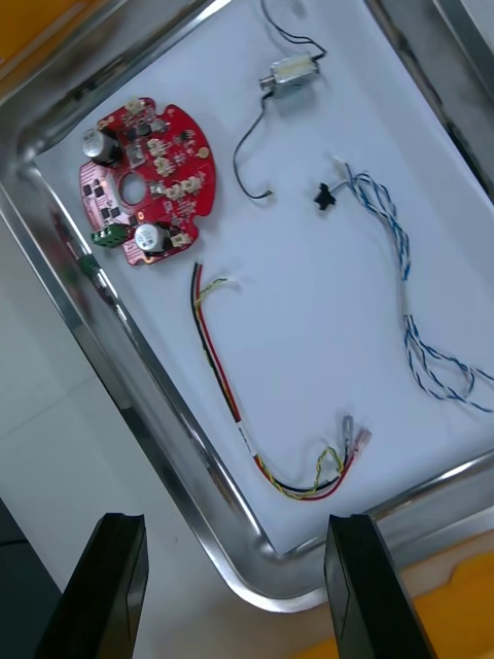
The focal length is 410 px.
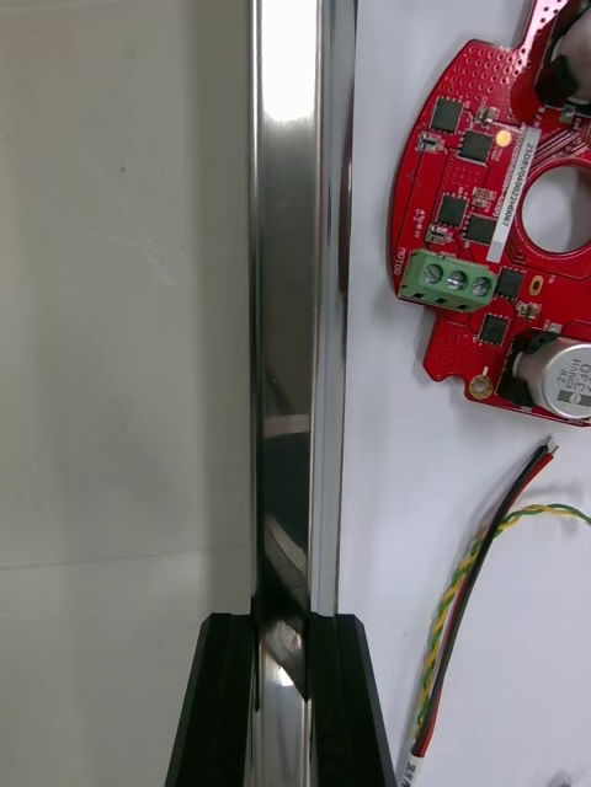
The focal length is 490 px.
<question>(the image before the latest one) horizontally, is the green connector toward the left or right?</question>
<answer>left</answer>
